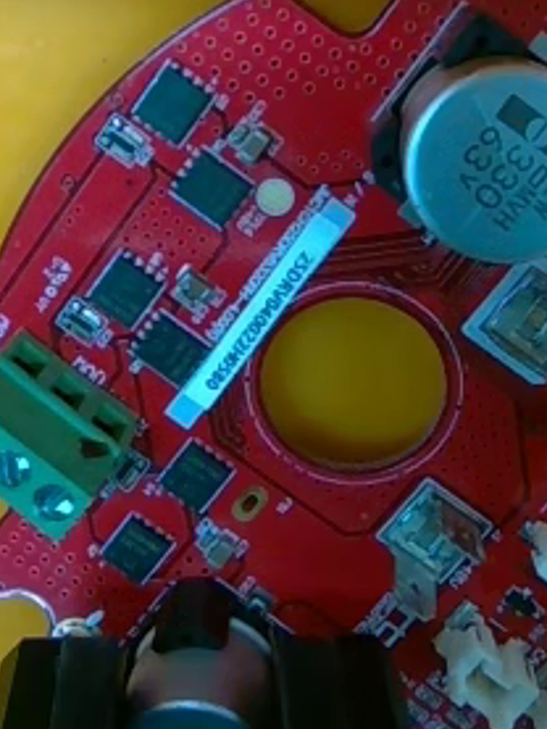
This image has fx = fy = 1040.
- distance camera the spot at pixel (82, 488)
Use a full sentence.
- The estimated depth of the spot at pixel (82, 488) from the camera is 99 millimeters.
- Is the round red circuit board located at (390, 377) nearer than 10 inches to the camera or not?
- yes
